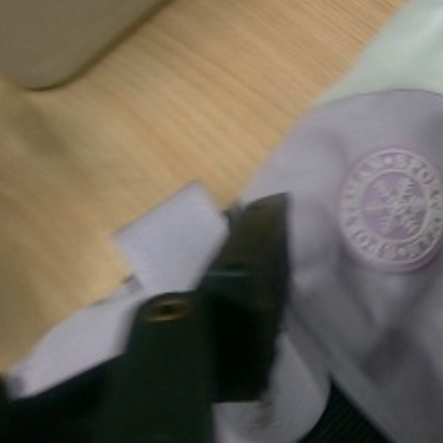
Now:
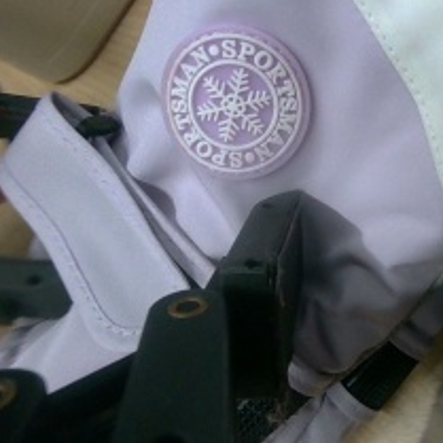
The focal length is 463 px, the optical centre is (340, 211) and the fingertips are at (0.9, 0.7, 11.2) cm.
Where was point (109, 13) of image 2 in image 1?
[106, 36]
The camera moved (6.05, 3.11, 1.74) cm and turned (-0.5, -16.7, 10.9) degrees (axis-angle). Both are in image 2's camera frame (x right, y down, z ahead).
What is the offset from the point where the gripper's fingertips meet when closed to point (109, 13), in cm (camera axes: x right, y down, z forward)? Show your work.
Same point in image 1: (106, 36)
Lens distortion: small
Without the rotation = (106, 36) rotated by (0.5, 16.7, -10.9) degrees = (231, 80)
Disparity in x = 231 − 109 = 122 px
Pixels from centre = 231 − 340 = -109 px
Depth = (focal length × move right − pixels from centre × move ahead) / disparity = (463 × 6.05 − (-109) × 1.74) / 122 = (2801.15 − (-189.66)) / 122 = 2990.81 / 122 = 24.5 cm
Right of the camera ≈ -12.4 cm
Down from the camera ≈ -10.6 cm
Offset = (right, down, depth) − fingertips = (-12.4, -10.6, 24.5) − (0.9, 0.7, 11.2) = (-13.3, -11.3, 13.3) cm
Between the fingers? no
